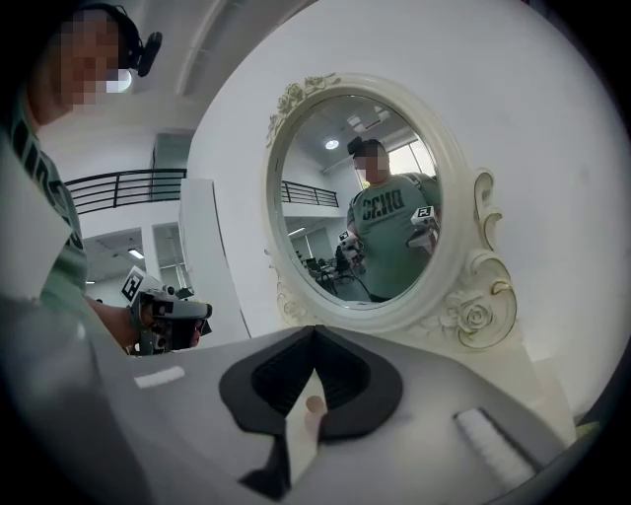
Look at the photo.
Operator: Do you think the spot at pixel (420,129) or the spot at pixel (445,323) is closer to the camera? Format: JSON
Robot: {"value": "spot at pixel (420,129)"}
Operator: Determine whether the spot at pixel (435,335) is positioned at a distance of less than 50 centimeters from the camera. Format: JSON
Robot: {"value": true}
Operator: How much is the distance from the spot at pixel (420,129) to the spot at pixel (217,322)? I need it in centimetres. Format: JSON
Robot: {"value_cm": 135.3}
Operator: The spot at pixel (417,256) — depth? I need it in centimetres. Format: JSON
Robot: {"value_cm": 26.2}
